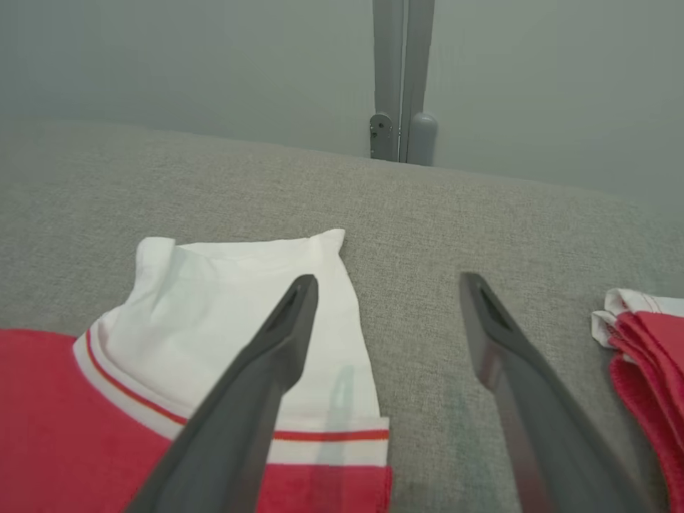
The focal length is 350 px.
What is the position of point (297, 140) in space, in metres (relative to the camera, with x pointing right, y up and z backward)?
(-0.077, 0.204, -0.622)

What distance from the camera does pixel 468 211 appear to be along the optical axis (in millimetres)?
245

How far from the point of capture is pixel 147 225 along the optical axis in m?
0.242

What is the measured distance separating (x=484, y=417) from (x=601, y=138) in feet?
1.602

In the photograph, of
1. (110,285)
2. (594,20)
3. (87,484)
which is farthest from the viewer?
(594,20)

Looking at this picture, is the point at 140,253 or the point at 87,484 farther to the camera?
the point at 140,253

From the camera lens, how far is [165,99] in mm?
633

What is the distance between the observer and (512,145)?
1.681ft

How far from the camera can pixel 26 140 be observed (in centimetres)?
32.2

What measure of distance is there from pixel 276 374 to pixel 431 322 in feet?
0.409

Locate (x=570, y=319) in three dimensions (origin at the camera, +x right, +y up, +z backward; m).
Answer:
(0.128, -0.036, -0.185)

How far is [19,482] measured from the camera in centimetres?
15.5

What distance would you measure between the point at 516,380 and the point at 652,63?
51.5 centimetres

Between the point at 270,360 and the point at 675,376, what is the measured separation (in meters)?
0.165

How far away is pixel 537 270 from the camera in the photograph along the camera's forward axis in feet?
0.680

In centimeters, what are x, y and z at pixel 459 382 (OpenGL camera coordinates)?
(5.8, -6.2, -16.8)

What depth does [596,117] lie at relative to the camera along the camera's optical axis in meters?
0.437

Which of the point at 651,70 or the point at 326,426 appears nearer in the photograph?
the point at 326,426

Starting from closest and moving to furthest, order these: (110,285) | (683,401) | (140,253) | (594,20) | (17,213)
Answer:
(683,401), (140,253), (110,285), (17,213), (594,20)

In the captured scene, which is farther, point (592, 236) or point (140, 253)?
point (592, 236)

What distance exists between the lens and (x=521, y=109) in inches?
18.32

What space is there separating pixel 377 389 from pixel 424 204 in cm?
13.9

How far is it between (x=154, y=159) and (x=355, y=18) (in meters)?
0.313
